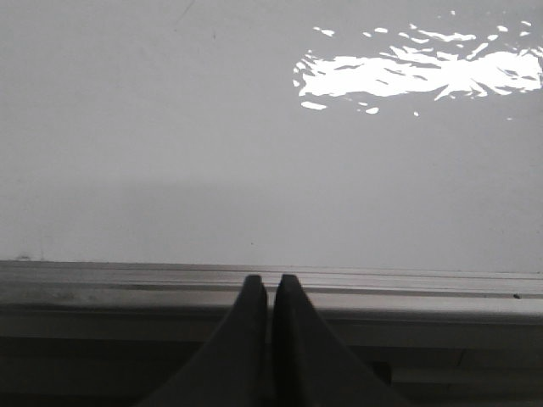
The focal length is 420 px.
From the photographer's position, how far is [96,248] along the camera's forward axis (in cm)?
18.6

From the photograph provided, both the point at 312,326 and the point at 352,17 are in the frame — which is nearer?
the point at 312,326

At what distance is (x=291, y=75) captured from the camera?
0.199 metres

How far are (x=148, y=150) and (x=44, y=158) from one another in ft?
0.154

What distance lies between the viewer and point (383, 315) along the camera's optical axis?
0.168m

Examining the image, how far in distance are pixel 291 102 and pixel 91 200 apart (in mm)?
102

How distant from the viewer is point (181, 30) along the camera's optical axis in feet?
0.667

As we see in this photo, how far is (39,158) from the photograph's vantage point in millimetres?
193

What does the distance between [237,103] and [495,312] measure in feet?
0.465

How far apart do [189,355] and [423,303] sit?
98 mm

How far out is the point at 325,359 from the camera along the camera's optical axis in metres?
0.074

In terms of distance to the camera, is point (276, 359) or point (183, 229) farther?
point (183, 229)

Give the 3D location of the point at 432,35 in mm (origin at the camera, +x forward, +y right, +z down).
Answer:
(201, 76, -72)

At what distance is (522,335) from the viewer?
6.60 inches

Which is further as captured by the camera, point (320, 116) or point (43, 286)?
point (320, 116)

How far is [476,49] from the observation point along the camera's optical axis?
200 mm

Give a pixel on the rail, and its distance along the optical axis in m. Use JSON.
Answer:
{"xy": [127, 284], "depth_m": 0.170}

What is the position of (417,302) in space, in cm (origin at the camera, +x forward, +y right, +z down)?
(17.1, 5.9, 4.7)
